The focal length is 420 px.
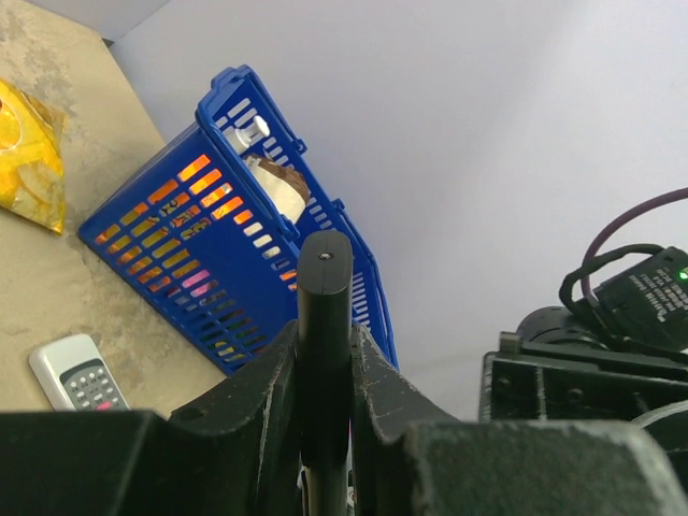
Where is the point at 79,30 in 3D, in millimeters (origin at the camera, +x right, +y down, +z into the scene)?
(-412, -349, 627)

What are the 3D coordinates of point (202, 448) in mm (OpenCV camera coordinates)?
(-16, 20, 44)

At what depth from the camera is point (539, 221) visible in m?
0.715

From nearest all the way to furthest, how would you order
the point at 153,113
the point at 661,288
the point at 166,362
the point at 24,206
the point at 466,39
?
the point at 661,288, the point at 24,206, the point at 166,362, the point at 466,39, the point at 153,113

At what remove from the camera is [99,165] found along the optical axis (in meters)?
0.526

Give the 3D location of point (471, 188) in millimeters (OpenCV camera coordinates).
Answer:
(206, -124, 717)

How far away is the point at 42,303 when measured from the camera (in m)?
0.370

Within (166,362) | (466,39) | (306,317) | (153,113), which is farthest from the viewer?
(153,113)

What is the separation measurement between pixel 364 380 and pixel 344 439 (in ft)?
0.110

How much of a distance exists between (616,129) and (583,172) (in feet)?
0.263

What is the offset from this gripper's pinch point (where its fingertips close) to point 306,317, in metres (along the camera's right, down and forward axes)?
(-0.002, -0.011, -0.049)

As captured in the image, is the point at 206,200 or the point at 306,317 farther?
the point at 206,200

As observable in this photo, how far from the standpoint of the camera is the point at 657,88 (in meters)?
0.643

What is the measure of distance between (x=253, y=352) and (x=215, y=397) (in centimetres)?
46.9

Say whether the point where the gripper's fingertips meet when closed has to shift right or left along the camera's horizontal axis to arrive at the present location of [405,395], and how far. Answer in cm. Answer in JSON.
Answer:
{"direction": "right", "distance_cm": 1.9}

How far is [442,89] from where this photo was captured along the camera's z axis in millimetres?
685

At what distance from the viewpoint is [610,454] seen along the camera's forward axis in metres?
0.032

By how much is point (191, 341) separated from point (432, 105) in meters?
0.519

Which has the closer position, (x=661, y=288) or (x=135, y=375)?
(x=661, y=288)

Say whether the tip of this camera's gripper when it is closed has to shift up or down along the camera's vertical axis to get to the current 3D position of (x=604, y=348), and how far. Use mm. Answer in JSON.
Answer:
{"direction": "down", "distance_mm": 29}

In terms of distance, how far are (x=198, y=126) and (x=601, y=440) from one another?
41.0 centimetres

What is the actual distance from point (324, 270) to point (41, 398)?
350mm

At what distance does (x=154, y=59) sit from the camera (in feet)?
2.403

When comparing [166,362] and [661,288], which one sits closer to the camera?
[661,288]

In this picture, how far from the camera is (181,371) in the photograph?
0.489m

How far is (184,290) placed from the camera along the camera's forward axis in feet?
1.556

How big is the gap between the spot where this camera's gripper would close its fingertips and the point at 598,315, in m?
0.191
